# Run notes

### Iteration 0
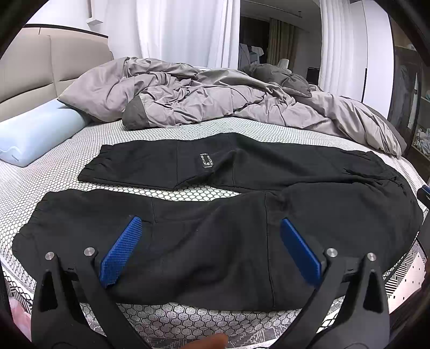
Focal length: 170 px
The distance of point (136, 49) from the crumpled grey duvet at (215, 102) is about 140.9 centimeters.
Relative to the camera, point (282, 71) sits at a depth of 80.5 centimeters.

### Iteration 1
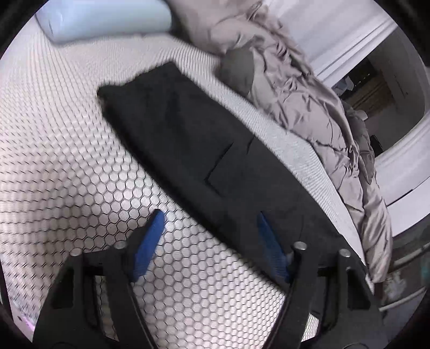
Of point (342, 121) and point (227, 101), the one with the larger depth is point (342, 121).
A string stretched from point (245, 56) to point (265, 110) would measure 20.6 centimeters.
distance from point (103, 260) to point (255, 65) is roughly 60.2 centimeters
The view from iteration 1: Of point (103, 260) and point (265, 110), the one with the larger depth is point (265, 110).

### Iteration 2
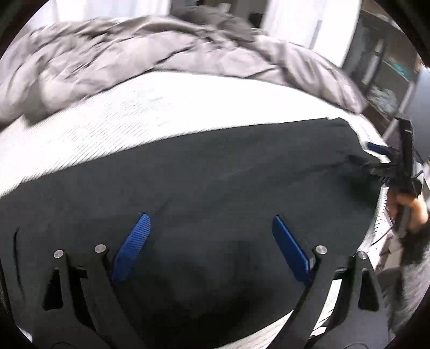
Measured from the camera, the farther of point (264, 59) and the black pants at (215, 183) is point (264, 59).

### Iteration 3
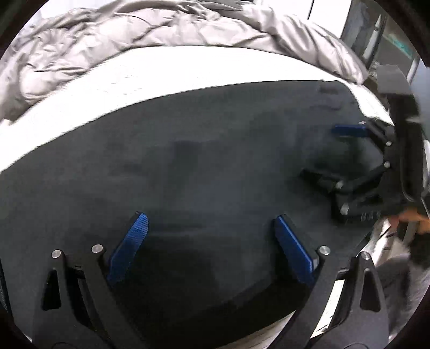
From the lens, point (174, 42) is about 45.8 centimeters away.
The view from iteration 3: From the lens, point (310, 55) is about 43.6 centimeters away.
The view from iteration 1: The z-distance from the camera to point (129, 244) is 7.3 centimeters.
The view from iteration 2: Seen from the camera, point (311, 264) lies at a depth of 6.6 centimeters.
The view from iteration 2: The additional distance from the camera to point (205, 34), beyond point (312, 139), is 27.4 centimeters.
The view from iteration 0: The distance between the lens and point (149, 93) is 69.9 centimeters.
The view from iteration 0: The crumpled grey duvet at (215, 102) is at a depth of 69.3 centimeters.
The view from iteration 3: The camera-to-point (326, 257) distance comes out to 6.3 centimeters.
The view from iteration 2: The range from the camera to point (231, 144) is 25.7 centimeters.
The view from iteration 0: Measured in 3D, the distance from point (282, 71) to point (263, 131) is 55.2 centimeters.
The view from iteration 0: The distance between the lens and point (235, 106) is 71.5 centimeters.
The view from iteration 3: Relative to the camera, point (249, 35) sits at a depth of 46.5 centimeters.
